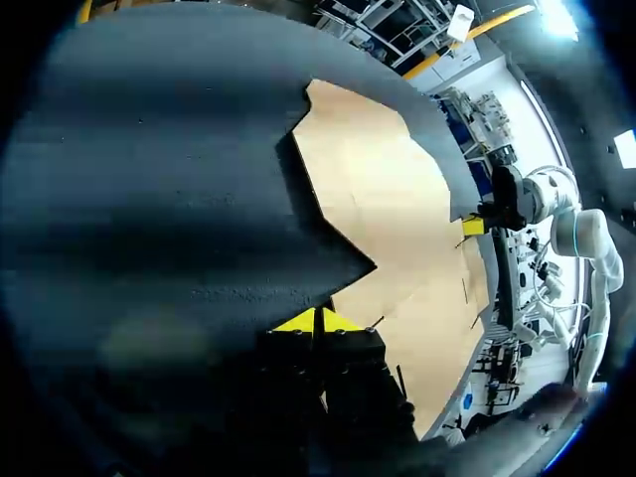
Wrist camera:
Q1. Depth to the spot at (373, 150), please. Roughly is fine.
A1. About 0.18 m

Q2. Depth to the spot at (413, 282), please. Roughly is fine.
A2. About 0.17 m

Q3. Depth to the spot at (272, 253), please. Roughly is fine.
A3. About 0.11 m

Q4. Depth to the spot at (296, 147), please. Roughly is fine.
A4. About 0.13 m

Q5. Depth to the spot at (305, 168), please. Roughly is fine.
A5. About 0.13 m

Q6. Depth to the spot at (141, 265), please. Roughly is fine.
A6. About 0.07 m

